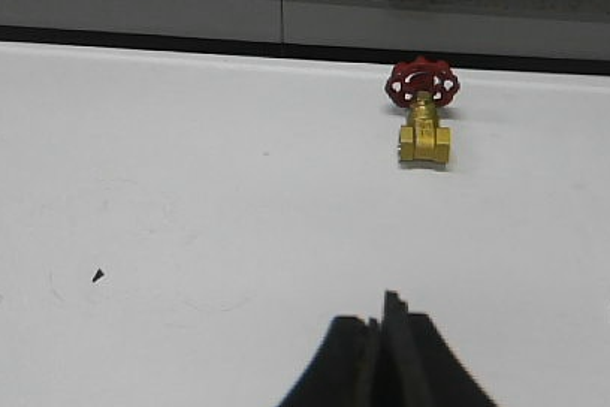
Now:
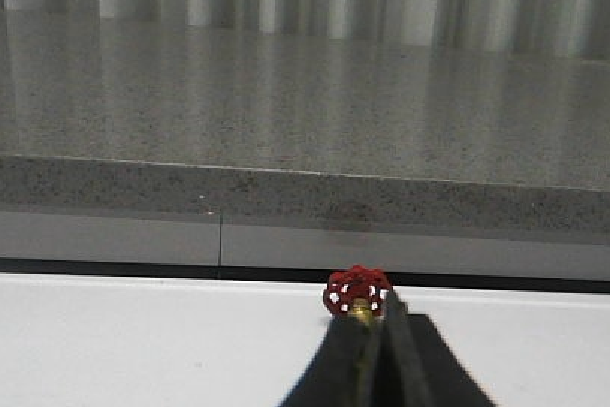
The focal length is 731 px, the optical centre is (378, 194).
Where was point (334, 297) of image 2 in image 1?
[397, 86]
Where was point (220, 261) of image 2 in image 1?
[283, 38]
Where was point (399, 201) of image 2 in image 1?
out of view
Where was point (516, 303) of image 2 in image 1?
[585, 90]
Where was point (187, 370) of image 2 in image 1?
[256, 159]
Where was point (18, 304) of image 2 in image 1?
[91, 82]
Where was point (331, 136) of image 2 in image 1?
out of view
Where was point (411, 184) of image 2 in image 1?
out of view
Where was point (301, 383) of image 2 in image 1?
on the gripper
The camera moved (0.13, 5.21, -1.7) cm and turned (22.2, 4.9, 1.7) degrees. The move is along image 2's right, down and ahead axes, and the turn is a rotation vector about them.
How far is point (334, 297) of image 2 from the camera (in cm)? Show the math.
Match in image 1: (397, 86)
Lens distortion: small
Without the rotation = (397, 86) rotated by (-22.2, -4.9, -1.7) degrees = (334, 374)
Parallax in y = 374 - 297 = 77 px
Pixels from centre = 374 - 194 = 180 px
Depth = (focal length · move down - pixels from centre · move ahead) / parallax = (731 · 5.21 - 180 · (-1.7)) / 77 = (3808.51 - (-306)) / 77 = 4114.51 / 77 = 53.4 cm
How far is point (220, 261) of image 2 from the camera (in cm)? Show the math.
Match in image 1: (283, 38)
Lens distortion: small
Without the rotation = (283, 38) rotated by (-22.2, -4.9, -1.7) degrees = (218, 329)
Parallax in y = 329 - 261 = 68 px
Pixels from centre = 329 - 194 = 135 px
Depth = (focal length · move down - pixels from centre · move ahead) / parallax = (731 · 5.21 - 135 · (-1.7)) / 68 = (3808.51 - (-229.5)) / 68 = 4038.01 / 68 = 59.4 cm
